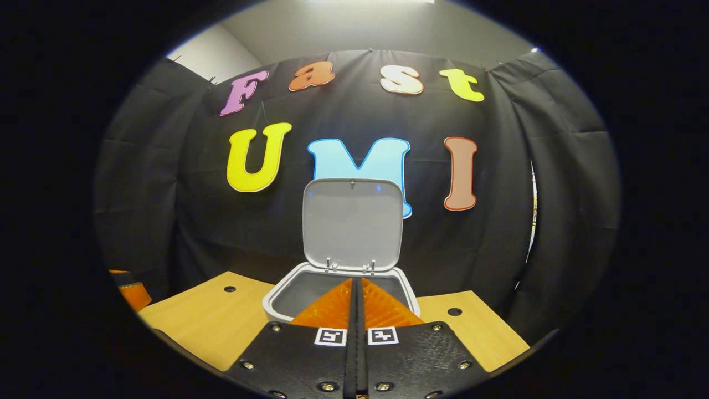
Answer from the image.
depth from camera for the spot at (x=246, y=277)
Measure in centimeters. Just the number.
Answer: 62.7
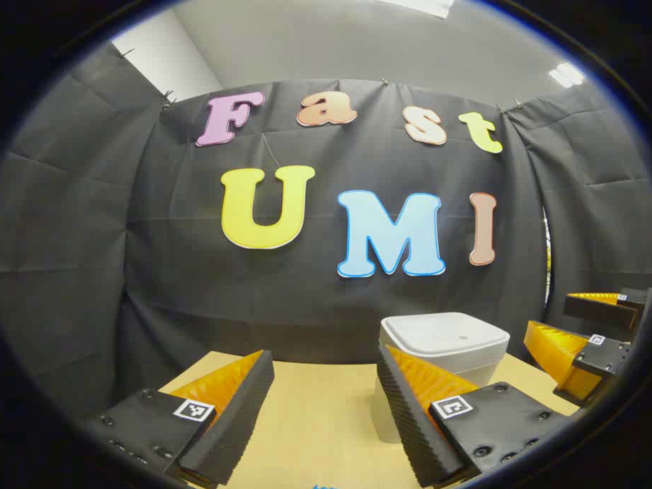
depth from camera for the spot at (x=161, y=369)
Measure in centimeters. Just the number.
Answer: 71.5
